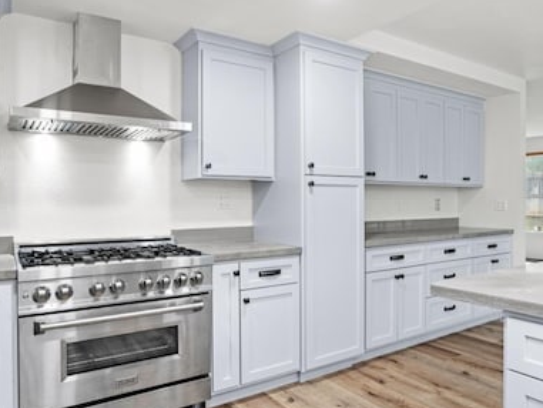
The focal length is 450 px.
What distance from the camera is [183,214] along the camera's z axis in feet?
10.3

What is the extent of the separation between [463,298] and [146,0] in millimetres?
2185

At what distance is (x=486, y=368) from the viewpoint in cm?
312

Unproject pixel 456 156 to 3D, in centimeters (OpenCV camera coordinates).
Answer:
(188, -48, 444)

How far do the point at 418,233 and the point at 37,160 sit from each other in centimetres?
317

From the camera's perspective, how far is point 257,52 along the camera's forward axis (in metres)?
3.06

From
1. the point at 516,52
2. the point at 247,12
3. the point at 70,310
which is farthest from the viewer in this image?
the point at 516,52

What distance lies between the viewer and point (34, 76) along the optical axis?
8.79ft

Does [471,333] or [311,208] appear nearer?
[311,208]

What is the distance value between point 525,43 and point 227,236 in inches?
110

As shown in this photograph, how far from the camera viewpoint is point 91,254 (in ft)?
8.31

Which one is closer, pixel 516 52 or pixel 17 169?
pixel 17 169

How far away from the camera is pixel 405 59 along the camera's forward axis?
11.3 feet

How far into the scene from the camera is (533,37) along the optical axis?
3333 mm

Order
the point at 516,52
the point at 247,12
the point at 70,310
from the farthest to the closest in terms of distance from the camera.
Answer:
1. the point at 516,52
2. the point at 247,12
3. the point at 70,310

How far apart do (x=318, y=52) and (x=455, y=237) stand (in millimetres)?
2046

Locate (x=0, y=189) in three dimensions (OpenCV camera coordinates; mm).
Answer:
(-1519, -84, 2590)

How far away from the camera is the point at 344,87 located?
311 centimetres

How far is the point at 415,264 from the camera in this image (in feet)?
11.8

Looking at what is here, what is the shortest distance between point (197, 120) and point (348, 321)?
1.72m

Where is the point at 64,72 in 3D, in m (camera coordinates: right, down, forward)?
(-1.24, -0.79, 2.76)

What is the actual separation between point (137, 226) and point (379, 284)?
1.81 meters
